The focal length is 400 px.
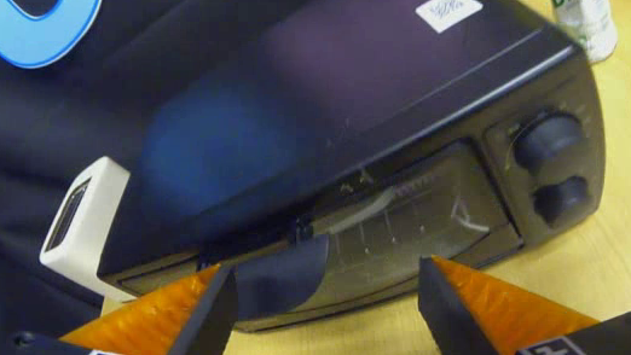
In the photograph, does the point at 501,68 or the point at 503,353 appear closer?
the point at 503,353

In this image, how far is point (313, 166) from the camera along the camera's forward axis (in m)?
0.178

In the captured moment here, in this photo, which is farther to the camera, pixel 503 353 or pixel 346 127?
pixel 346 127

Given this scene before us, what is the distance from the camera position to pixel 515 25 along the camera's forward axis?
0.487ft

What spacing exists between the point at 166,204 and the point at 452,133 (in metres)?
0.184

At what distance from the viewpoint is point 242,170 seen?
0.213 m

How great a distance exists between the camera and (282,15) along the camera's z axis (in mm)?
608

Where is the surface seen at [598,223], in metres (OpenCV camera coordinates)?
(0.205, 0.051, 0.237)

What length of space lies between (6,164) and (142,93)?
14.89 inches

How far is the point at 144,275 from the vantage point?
0.235 metres

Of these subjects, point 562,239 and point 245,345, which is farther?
point 245,345

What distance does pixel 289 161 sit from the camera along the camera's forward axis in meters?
0.192

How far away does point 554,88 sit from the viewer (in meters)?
0.136

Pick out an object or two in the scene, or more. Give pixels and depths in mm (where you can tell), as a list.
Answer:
- pale handle (364, 213)
- small white sticker (449, 9): 184 mm
- toaster oven (364, 124): 173 mm

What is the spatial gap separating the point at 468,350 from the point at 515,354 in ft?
0.063

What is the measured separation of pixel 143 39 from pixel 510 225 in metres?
0.639

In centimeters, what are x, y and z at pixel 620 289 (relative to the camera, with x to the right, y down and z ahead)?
(20.0, 10.0, 19.9)

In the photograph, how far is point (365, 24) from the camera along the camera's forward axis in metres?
0.226
